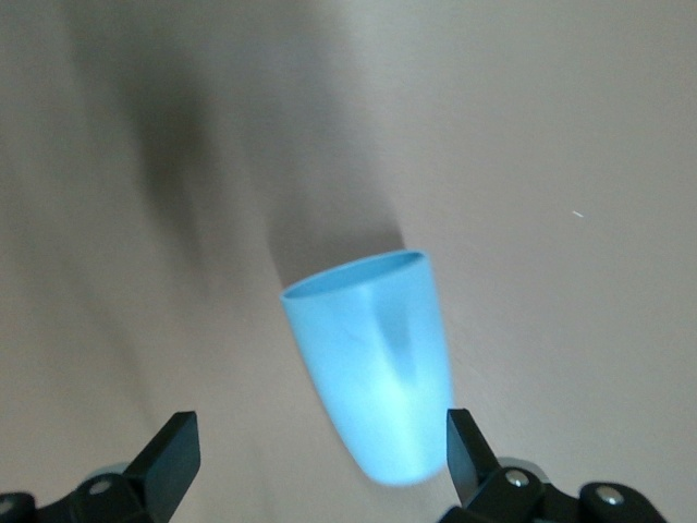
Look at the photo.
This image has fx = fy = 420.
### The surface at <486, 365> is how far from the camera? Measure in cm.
25.4cm

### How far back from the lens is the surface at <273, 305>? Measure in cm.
25.1cm

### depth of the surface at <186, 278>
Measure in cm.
24.9cm

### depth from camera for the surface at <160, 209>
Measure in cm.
24.7cm

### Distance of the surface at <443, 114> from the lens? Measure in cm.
24.7cm

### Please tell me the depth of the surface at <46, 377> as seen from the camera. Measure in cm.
25.3cm

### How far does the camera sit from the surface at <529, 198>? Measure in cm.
24.9cm

